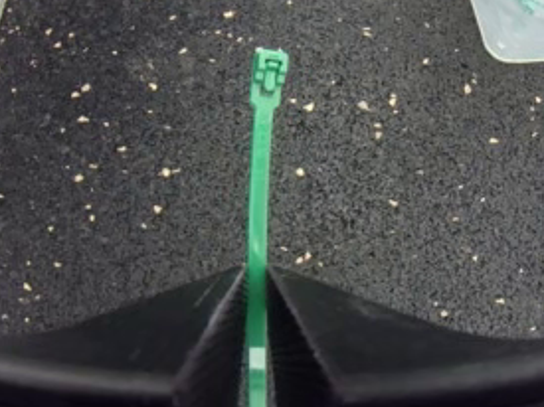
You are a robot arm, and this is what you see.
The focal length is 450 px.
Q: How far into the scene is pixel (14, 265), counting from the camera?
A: Roughly 24.9cm from the viewpoint.
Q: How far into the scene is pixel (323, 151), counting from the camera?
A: Roughly 25.1cm from the viewpoint.
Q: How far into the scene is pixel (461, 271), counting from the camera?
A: Roughly 23.1cm from the viewpoint.
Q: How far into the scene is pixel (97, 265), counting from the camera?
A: Roughly 24.6cm from the viewpoint.
